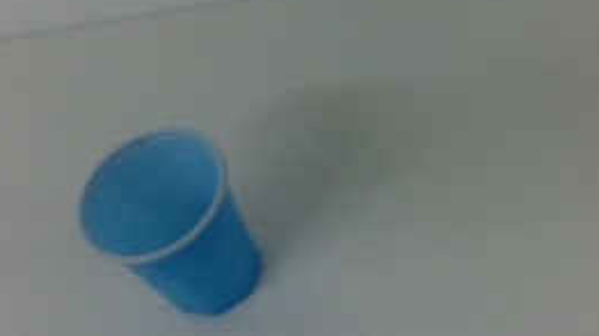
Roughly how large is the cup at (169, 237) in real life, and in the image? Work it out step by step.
Real size ≈ 8.7 cm
Edge pixels: (134, 141), (197, 313)
Size in the image = √((197 − 134)² + (313 − 141)²) = 183 px
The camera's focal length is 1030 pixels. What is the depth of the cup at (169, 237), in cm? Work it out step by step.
Depth = focal length × real size / size in the image = 1030 × 8.7 / 183 = 49.0 cm
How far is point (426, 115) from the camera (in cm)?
54.0
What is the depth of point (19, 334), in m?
0.534
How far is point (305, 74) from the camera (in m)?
0.586
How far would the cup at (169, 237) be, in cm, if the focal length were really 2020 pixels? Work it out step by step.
Depth = focal length × real size / size in the image = 2020 × 8.7 / 183 = 96.0 cm
